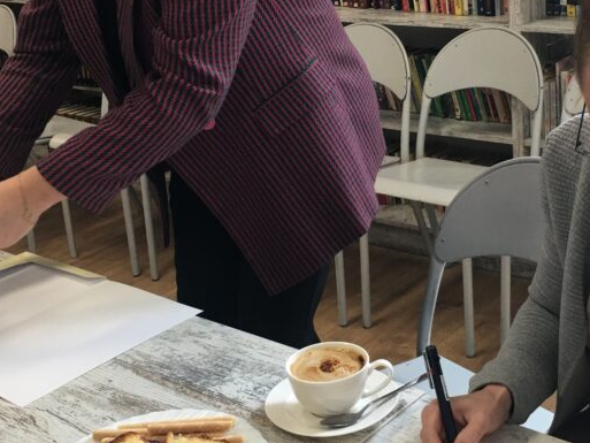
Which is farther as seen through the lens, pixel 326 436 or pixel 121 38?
pixel 121 38

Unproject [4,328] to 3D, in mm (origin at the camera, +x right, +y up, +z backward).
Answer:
(-372, -138, -1208)

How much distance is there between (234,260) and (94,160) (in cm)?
41

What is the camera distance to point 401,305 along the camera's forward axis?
2.88 metres

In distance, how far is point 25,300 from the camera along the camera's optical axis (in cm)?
128

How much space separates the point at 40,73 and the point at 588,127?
2.98ft

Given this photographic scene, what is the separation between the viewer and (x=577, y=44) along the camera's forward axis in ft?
2.64

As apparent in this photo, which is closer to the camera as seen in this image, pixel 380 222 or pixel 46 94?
pixel 46 94

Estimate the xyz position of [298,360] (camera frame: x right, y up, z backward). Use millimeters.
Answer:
(5, -146, -949)

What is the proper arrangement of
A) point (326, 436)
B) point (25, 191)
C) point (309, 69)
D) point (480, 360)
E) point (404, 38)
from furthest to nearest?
point (404, 38) > point (480, 360) > point (309, 69) > point (25, 191) > point (326, 436)

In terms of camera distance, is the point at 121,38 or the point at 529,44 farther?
the point at 529,44

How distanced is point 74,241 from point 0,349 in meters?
2.54

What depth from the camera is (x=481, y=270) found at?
3059 mm

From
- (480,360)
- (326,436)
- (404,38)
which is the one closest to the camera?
(326,436)

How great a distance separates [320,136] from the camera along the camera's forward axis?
1381mm

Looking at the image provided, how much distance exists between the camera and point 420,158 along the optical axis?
2738mm

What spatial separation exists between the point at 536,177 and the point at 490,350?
1.28 meters

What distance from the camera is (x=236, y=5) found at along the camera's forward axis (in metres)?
1.17

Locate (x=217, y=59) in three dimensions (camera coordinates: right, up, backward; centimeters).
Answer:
(-10, 21, -117)

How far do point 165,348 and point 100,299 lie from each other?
182 millimetres

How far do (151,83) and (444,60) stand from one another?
164 centimetres

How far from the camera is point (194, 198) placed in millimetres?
1489

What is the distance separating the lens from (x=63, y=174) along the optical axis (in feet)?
3.75
